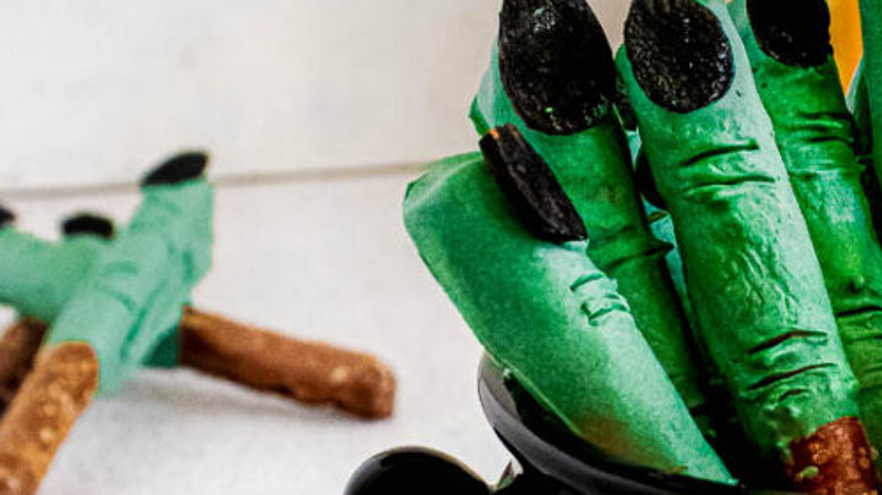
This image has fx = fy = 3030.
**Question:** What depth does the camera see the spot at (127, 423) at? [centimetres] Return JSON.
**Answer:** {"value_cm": 73.6}

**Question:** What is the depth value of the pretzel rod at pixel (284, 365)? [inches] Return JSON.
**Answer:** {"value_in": 28.7}

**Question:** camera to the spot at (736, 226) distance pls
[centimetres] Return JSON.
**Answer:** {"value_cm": 39.3}

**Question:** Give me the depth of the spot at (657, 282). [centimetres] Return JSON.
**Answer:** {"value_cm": 40.8}

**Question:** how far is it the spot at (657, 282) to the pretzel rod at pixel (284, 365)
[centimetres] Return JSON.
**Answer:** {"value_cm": 33.4}

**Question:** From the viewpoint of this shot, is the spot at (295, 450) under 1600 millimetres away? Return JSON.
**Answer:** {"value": true}

